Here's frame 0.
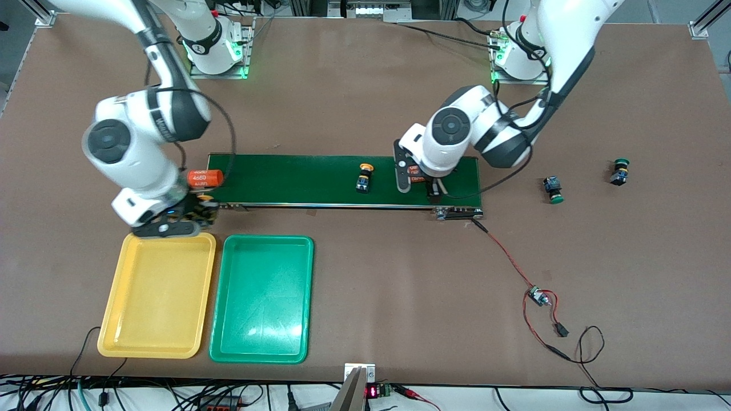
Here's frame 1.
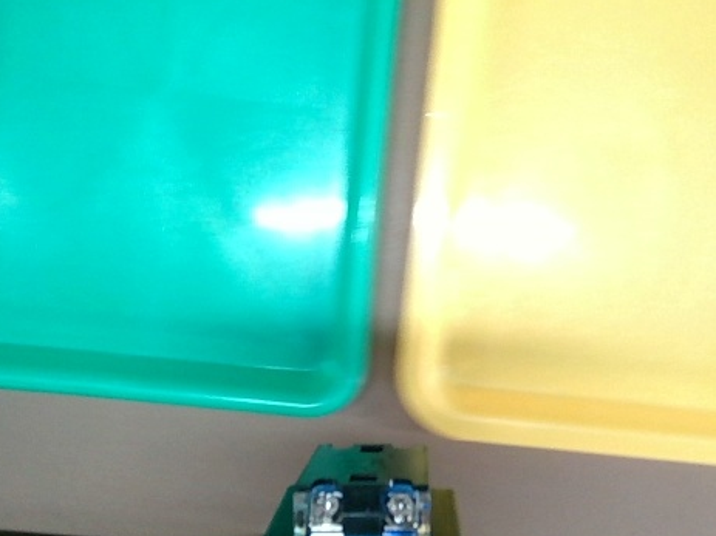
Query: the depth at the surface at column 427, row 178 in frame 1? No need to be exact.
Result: I'd say 313 millimeters.
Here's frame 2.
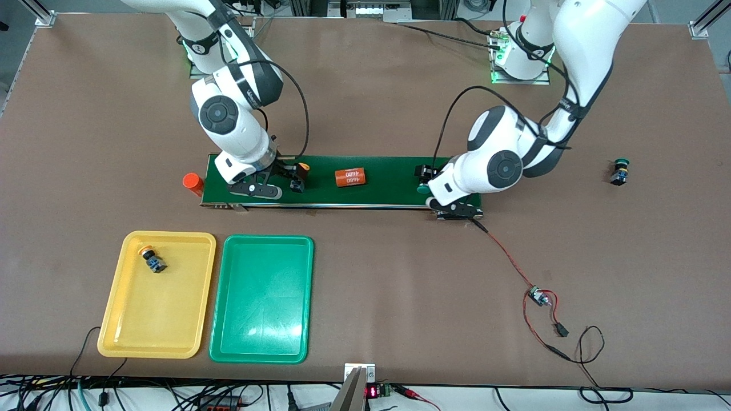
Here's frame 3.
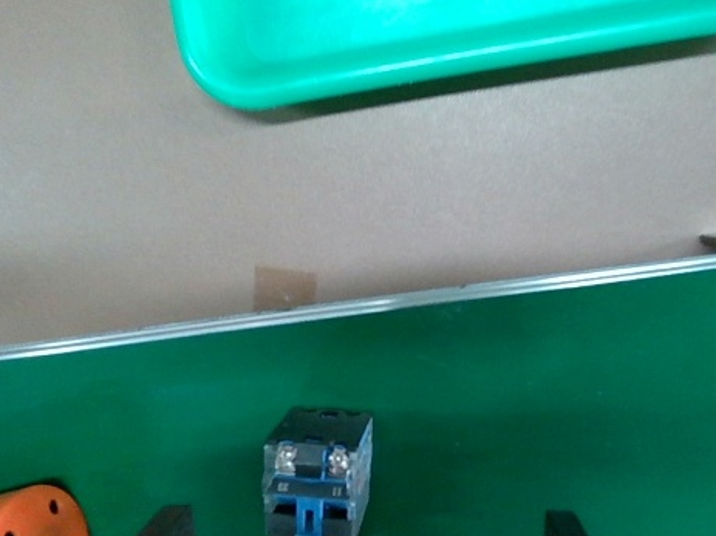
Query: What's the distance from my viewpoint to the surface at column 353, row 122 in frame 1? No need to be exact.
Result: That's 338 millimeters.
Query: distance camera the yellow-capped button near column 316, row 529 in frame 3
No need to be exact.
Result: About 174 millimeters from the camera.
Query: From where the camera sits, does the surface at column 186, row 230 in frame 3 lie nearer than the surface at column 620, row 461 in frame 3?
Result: Nope
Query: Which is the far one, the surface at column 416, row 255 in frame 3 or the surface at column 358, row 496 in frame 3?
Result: I'd go with the surface at column 416, row 255 in frame 3.
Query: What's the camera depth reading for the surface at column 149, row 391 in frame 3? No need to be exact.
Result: About 224 millimeters.
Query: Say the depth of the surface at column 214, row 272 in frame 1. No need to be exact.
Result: Approximately 344 millimeters.
